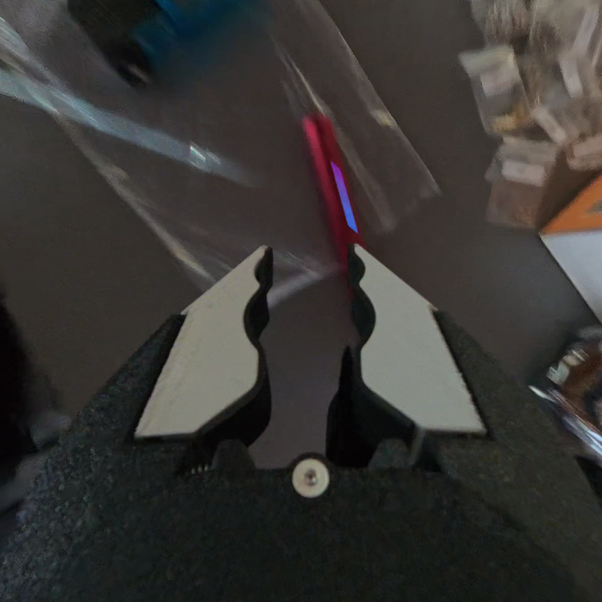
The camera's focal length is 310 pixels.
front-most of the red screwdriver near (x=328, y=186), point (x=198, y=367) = Point (x=198, y=367)
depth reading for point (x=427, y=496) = 5.1 centimetres
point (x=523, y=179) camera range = 21.5 centimetres
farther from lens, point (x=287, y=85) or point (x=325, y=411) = Point (x=325, y=411)
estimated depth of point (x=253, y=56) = 18.8 centimetres
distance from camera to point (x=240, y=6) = 18.2 centimetres
